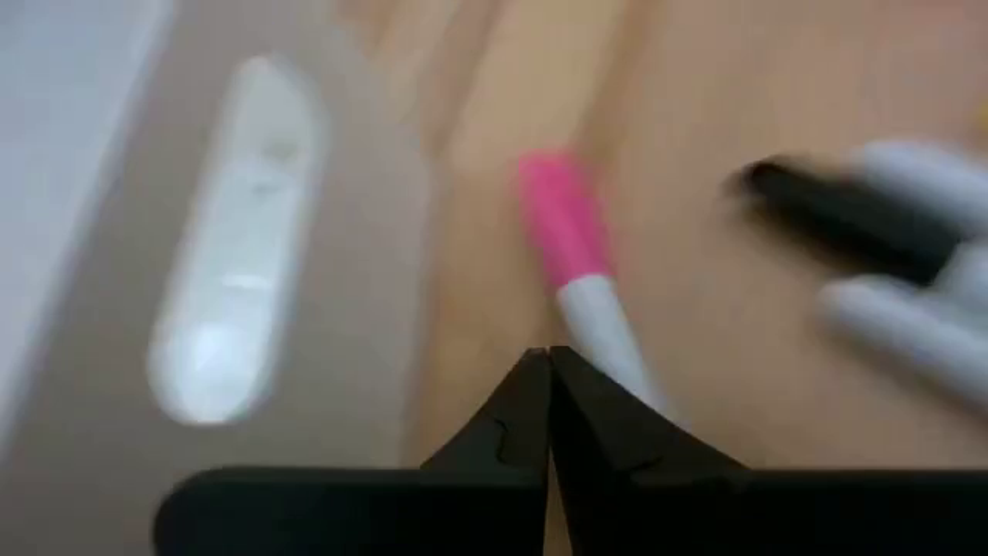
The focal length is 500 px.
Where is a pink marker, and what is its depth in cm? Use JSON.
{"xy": [561, 210], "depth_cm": 12.2}
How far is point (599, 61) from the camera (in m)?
0.141
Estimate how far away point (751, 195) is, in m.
0.112
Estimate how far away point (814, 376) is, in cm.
9.8
